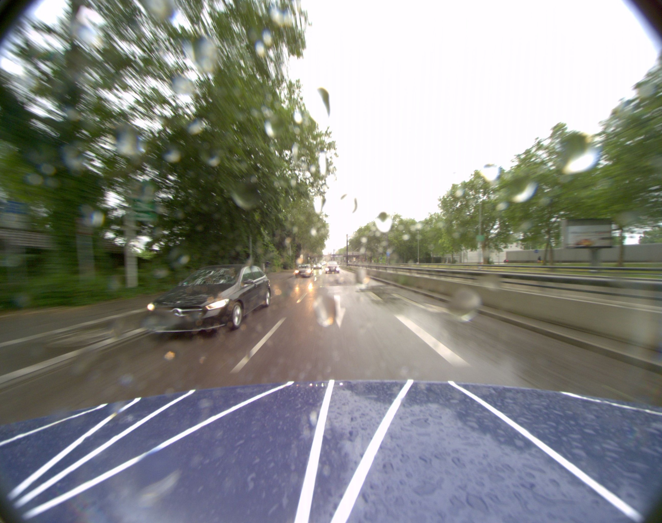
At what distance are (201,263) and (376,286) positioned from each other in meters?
12.5

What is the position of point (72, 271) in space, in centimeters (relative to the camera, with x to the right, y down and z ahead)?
(-899, 26, 805)

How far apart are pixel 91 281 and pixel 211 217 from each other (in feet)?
29.7

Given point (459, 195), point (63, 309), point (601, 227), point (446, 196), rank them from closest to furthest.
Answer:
1. point (63, 309)
2. point (601, 227)
3. point (459, 195)
4. point (446, 196)

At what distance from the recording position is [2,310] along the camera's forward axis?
291 inches

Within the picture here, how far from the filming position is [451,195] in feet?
158

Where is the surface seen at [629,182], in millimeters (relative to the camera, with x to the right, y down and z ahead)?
(22821, -6293, 17874)

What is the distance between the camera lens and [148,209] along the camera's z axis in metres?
9.81

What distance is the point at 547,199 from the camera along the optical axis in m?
24.5

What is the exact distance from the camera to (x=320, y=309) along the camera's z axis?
8141mm

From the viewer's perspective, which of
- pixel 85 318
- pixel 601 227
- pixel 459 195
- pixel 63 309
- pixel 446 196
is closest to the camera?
pixel 85 318

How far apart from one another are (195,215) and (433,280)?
15.3m

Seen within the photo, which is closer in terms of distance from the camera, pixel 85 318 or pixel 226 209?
pixel 85 318

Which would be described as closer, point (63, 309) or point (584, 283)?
point (63, 309)

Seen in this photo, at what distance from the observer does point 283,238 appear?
42.6 meters

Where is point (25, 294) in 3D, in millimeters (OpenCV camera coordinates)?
(-10019, 984, 7591)

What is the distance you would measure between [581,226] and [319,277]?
2554 centimetres

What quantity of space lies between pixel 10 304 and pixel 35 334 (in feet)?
13.5

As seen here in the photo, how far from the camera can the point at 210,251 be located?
636 inches

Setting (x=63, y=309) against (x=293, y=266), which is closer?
(x=63, y=309)

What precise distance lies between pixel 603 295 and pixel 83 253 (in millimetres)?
21024

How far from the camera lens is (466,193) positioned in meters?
47.8

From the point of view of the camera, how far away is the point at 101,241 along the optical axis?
30.0 feet
